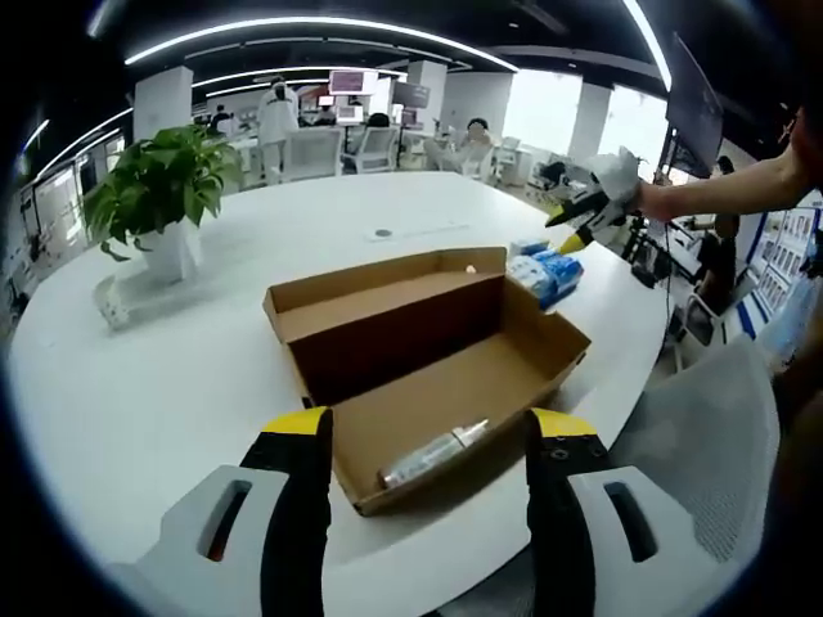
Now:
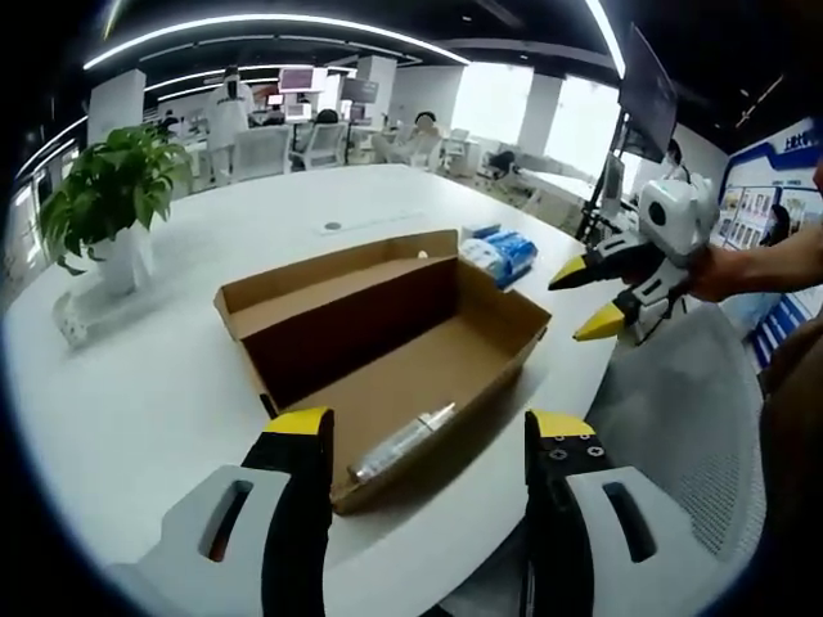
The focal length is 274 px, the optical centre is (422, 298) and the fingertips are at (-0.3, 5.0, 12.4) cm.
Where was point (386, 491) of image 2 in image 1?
[413, 497]
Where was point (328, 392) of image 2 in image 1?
[364, 399]
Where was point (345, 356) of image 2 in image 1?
[386, 366]
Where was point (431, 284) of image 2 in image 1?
[477, 300]
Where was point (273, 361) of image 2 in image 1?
[317, 366]
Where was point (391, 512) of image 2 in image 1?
[416, 516]
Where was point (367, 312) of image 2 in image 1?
[412, 325]
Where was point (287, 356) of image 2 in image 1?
[332, 362]
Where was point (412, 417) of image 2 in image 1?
[445, 430]
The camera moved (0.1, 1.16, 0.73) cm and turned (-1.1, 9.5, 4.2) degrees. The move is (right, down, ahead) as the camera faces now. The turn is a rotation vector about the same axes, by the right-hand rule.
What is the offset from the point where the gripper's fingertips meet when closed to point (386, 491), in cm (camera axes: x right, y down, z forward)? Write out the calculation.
Same point in image 1: (413, 497)
Lens distortion: too large to triangulate
Depth: about 19.8 cm
Right of the camera: about -3.2 cm
Down from the camera: about 17.2 cm
Offset = (right, down, depth) - fingertips = (-3.2, 17.2, 19.8) - (-0.3, 5.0, 12.4) = (-2.9, 12.2, 7.4) cm
Between the fingers? no
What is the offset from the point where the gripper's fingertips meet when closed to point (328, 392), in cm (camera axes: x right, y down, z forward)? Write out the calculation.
Same point in image 1: (364, 399)
Lens distortion: too large to triangulate
Depth: about 26.6 cm
Right of the camera: about -10.0 cm
Down from the camera: about 10.0 cm
Offset = (right, down, depth) - fingertips = (-10.0, 10.0, 26.6) - (-0.3, 5.0, 12.4) = (-9.7, 5.0, 14.2) cm
Between the fingers? no
